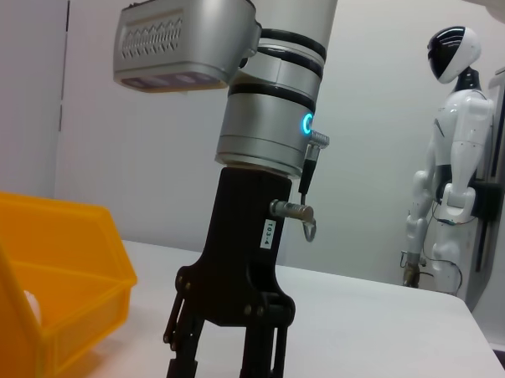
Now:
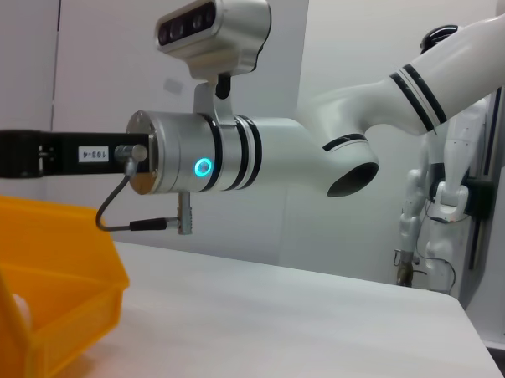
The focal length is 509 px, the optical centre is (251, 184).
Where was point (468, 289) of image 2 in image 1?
[475, 292]
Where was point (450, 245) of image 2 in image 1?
[457, 247]
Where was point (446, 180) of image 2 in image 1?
[453, 181]
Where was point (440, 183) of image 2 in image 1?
[447, 185]
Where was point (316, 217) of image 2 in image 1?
[323, 218]
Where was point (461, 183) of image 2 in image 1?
[468, 185]
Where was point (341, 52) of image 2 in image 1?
[348, 53]
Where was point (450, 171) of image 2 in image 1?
[457, 172]
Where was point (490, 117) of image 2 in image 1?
[497, 119]
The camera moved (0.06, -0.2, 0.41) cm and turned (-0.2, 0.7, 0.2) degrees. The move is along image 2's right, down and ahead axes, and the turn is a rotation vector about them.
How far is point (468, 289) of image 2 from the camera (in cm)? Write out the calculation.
Match in image 1: (475, 292)
Lens distortion: small
Corrected for the turn = (475, 292) rotated by (0.2, -0.7, -0.2) degrees = (468, 289)
Shift in x = 468 − 468 = 0 px, too small to triangulate
Estimated depth ≈ 186.0 cm
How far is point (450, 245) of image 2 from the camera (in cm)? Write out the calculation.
Match in image 1: (457, 247)
Lens distortion: small
Corrected for the turn = (457, 247) rotated by (0.2, -0.7, -0.2) degrees = (450, 244)
Shift in y = 244 − 245 = -1 px, too small to triangulate
Estimated depth ≈ 175.8 cm
